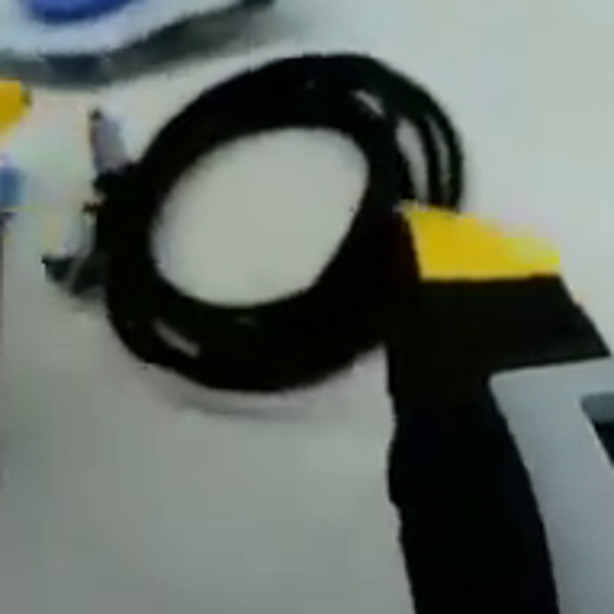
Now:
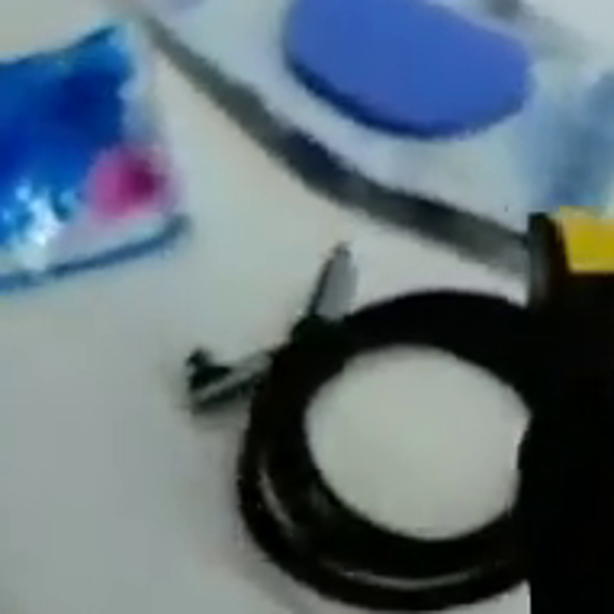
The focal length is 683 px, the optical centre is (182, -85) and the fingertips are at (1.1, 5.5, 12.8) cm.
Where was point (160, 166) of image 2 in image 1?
out of view
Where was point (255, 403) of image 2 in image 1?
[108, 266]
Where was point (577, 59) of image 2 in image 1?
out of view
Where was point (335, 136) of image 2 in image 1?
[78, 41]
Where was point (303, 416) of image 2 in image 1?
[153, 258]
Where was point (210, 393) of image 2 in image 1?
[73, 279]
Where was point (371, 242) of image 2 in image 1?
[130, 96]
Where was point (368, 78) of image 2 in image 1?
out of view
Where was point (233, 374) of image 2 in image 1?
[79, 256]
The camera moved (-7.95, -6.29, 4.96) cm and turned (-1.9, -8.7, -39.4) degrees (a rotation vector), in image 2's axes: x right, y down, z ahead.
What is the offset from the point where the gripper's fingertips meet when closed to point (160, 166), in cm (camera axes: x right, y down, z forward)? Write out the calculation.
Same point in image 1: out of view, so can't triangulate
Estimated depth ≈ 23.3 cm
Right of the camera ≈ -0.8 cm
Down from the camera ≈ 9.0 cm
From the fingertips = (right, down, depth) − fingertips = (-0.8, 9.0, 23.3) − (1.1, 5.5, 12.8) = (-1.9, 3.5, 10.5) cm
Between the fingers? no
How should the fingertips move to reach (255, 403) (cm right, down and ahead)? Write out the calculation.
Same point in image 1: (108, 266)
Lens distortion: too large to triangulate
Estimated depth ≈ 15.4 cm
Right of the camera ≈ 2.0 cm
Down from the camera ≈ 13.6 cm
From the fingertips = (right, down, depth) − fingertips = (2.0, 13.6, 15.4) − (1.1, 5.5, 12.8) = (0.9, 8.1, 2.6) cm
Between the fingers? no
